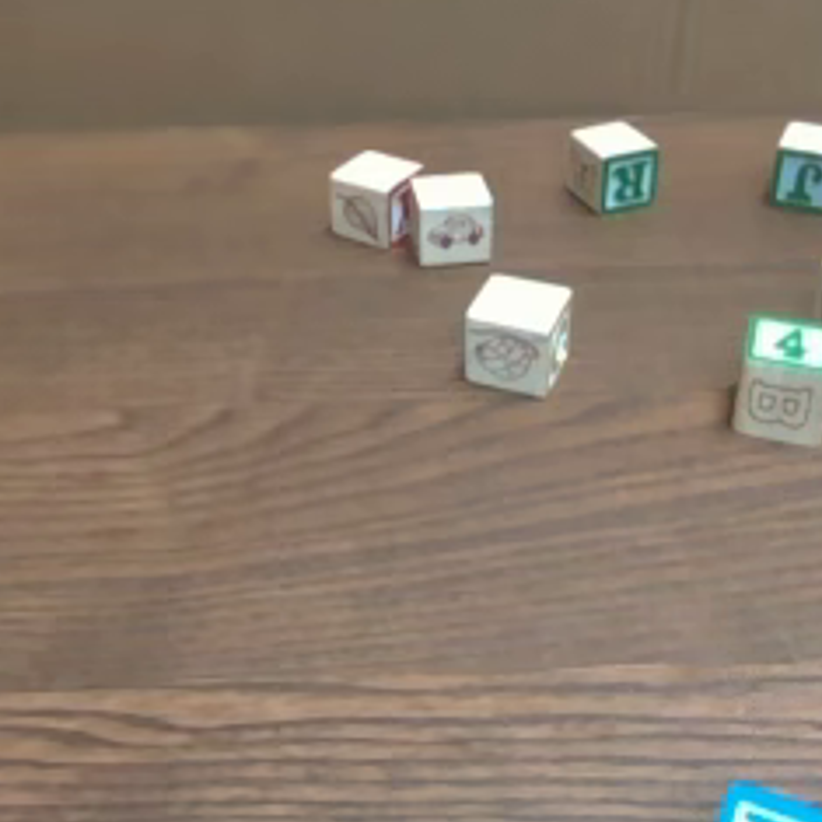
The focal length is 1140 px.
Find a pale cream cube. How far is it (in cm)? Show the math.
Pixel: (519, 309)
Edges: (506, 390), (528, 281)
Size in the image = sqrt((528 - 506)**2 + (390 - 281)**2) = 111 px
Real size ~ 4.0 cm
Depth = focal length * real size / size in the image = 1140 * 4.0 / 111 = 41.1 cm
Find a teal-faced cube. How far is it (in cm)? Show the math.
Pixel: (816, 148)
Edges: (803, 208), (820, 125)
Size in the image = sqrt((820 - 803)**2 + (208 - 125)**2) = 85 px
Real size ~ 3.8 cm
Depth = focal length * real size / size in the image = 1140 * 3.8 / 85 = 51.0 cm
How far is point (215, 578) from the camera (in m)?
0.330
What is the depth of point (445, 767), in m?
0.275
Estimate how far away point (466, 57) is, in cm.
61.5
